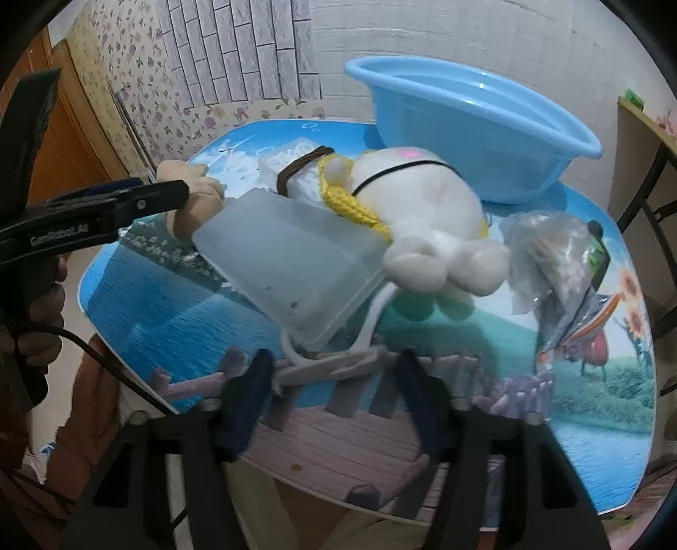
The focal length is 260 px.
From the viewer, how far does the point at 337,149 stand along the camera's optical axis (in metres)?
0.25

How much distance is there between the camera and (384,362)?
0.12m

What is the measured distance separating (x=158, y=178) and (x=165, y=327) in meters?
0.14

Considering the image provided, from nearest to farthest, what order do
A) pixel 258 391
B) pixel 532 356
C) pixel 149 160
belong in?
pixel 258 391, pixel 532 356, pixel 149 160

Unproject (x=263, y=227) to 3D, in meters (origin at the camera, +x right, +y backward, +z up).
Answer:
(-0.040, -0.139, 0.032)

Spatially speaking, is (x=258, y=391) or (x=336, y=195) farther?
(x=336, y=195)

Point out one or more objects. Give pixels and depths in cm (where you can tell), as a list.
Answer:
- white cord (372, 313)
- box (292, 262): 12.2 cm

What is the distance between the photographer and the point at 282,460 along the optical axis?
10.0cm

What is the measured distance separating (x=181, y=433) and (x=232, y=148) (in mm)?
324

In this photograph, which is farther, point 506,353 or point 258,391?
point 506,353

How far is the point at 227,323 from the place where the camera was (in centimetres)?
14.2

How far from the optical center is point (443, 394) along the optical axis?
80 millimetres

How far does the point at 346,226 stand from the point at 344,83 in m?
0.72

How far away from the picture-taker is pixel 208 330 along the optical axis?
0.460 feet

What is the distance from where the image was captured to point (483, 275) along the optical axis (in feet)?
0.25

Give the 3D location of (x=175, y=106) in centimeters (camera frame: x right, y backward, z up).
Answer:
(-70.4, -77.6, 78.5)

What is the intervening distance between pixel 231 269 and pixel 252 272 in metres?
0.01

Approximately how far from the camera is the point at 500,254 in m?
0.08
